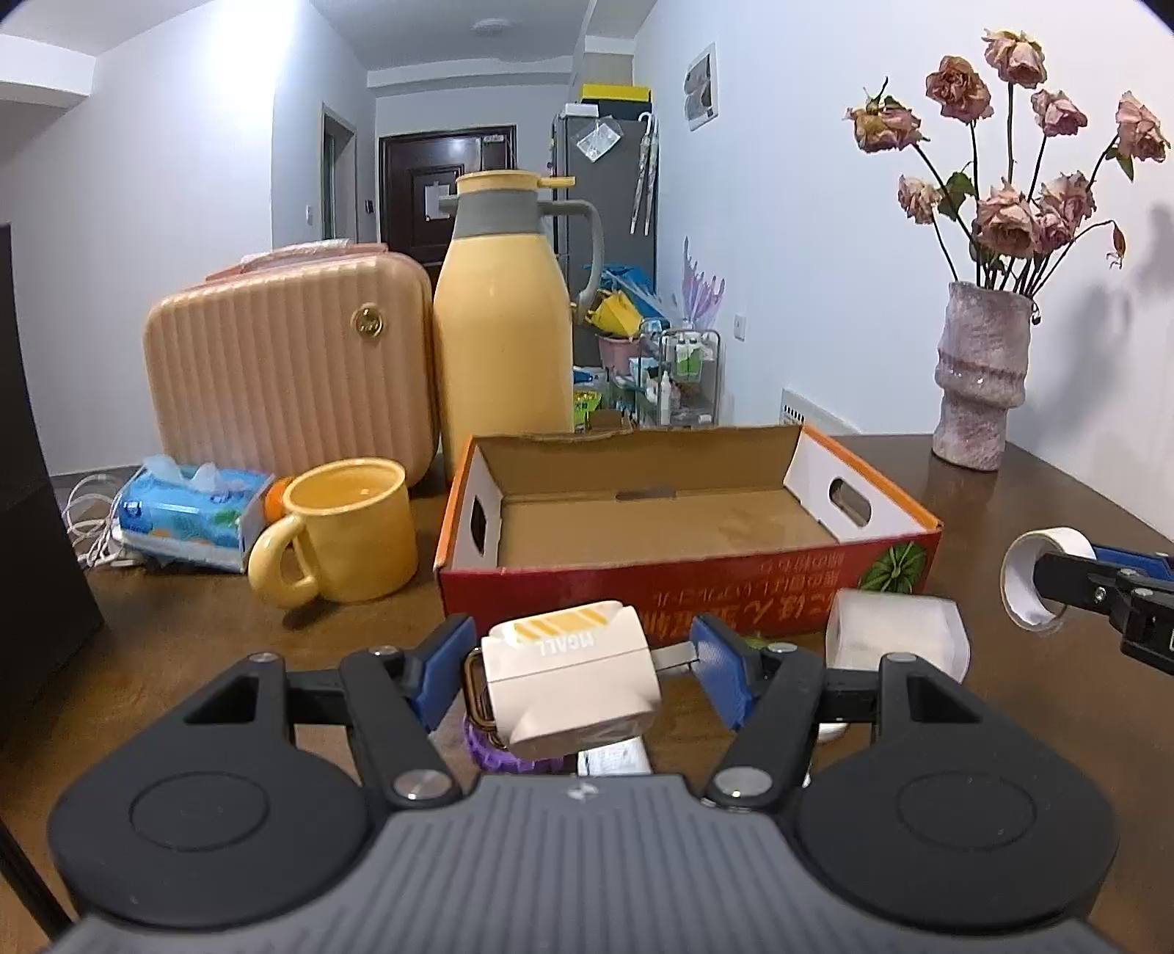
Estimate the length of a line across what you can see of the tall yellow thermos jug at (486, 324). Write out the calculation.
Physical span ≈ 13.1 cm
Opposite edges: (434, 321), (570, 331)
Apparent span = √((570 - 434)² + (331 - 321)²) = 136 px
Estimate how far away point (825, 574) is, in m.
0.31
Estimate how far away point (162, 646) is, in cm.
30.3
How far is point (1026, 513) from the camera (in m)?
0.48
